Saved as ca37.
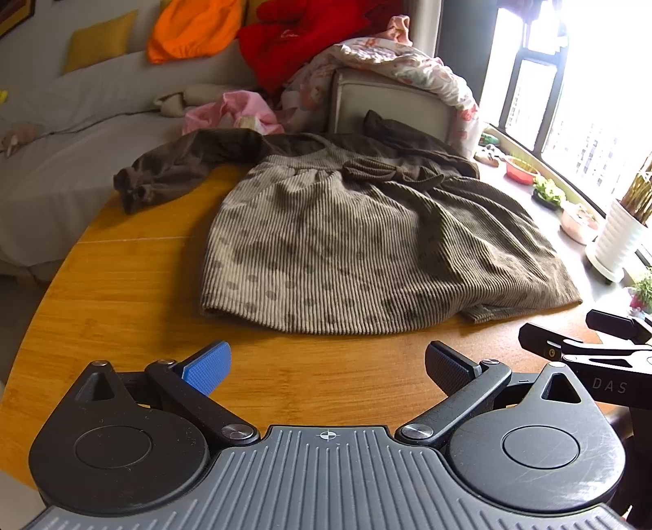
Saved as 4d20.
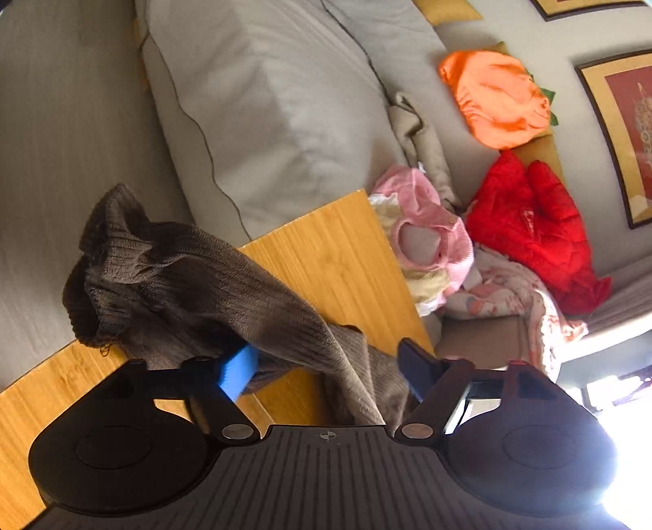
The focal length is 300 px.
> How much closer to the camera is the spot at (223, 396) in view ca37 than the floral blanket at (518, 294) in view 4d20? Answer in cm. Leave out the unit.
40.5
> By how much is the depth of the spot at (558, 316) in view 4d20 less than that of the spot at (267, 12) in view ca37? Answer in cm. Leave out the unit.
13.8
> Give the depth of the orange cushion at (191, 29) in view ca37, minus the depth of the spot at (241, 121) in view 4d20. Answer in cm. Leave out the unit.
32.0
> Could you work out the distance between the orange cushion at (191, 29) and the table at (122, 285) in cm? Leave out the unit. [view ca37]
113.0
